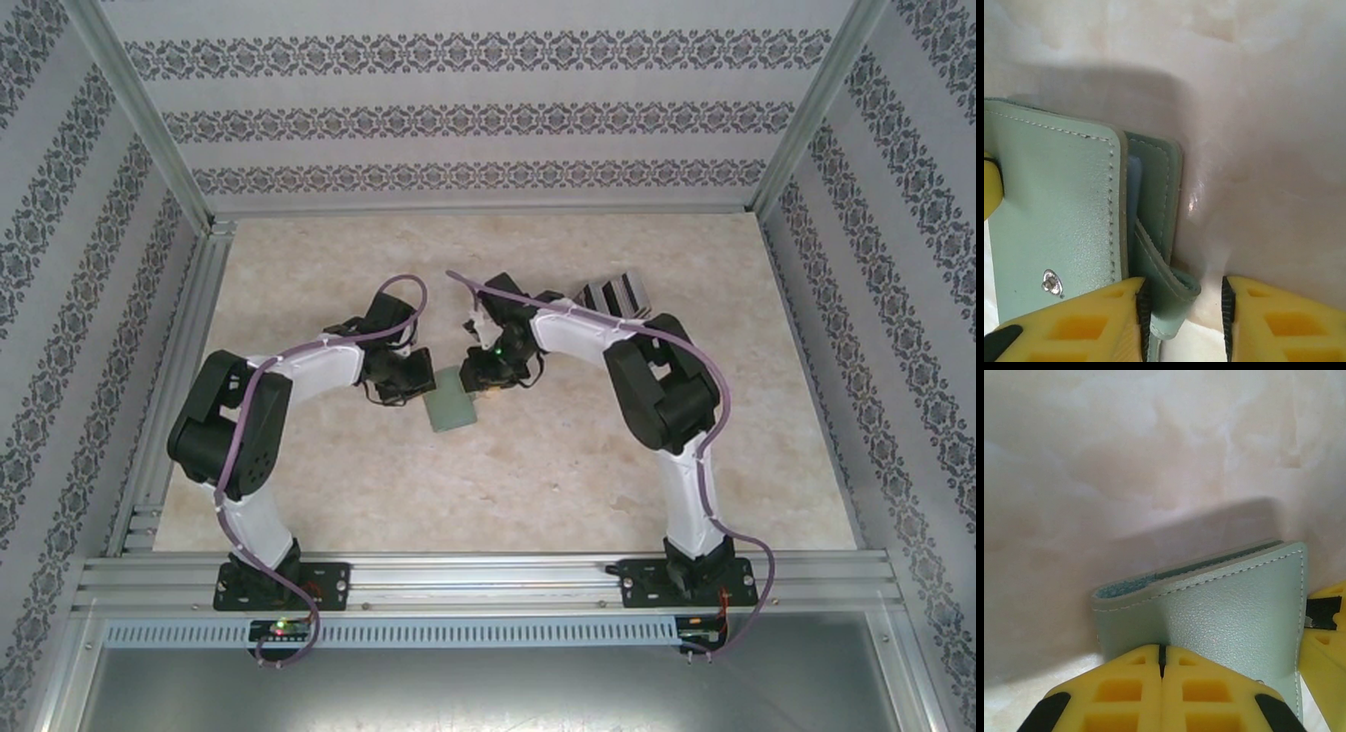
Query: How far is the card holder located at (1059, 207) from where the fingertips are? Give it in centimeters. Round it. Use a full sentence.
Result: Distance from the claw tips to the card holder located at (1059, 207) is estimated at 5 cm.
